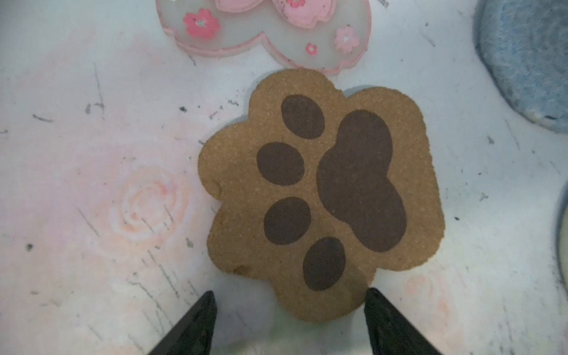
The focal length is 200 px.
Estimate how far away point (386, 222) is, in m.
0.105
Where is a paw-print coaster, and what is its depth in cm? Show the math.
Pixel: (320, 175)
Opposite edges: (218, 211), (434, 172)
Span in the image = √((434 - 218)² + (211 - 172)²) = 219 px
True span ≈ 11.7 cm
Depth = focal length × true span / span in the image = 200 × 11.7 / 219 = 10.7 cm
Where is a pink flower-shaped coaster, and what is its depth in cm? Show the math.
Pixel: (312, 33)
Opposite edges: (174, 37), (369, 37)
Span in the image = 369 - 174 = 195 px
True span ≈ 11.4 cm
Depth = focal length × true span / span in the image = 200 × 11.4 / 195 = 11.7 cm
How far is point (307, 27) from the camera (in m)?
0.118
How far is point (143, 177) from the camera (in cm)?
10.4
